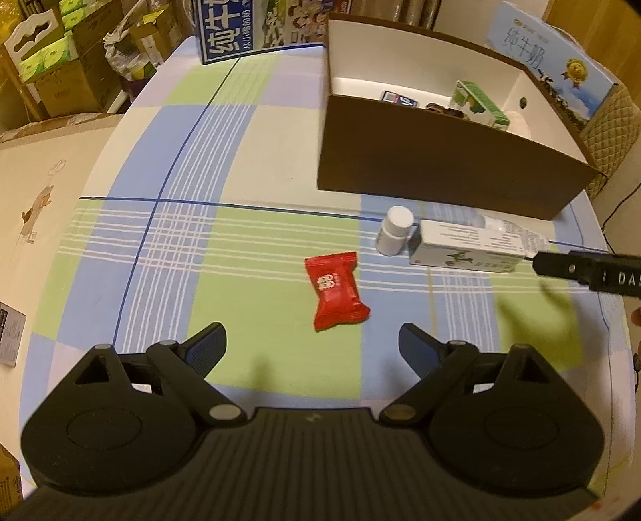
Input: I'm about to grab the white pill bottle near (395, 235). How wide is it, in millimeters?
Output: Maybe 30 millimeters.
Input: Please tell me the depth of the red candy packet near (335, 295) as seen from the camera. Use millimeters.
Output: Approximately 240 millimeters.
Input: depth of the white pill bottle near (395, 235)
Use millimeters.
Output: Maybe 260 millimeters.
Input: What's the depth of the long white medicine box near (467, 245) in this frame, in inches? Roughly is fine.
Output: Somewhere near 10 inches.
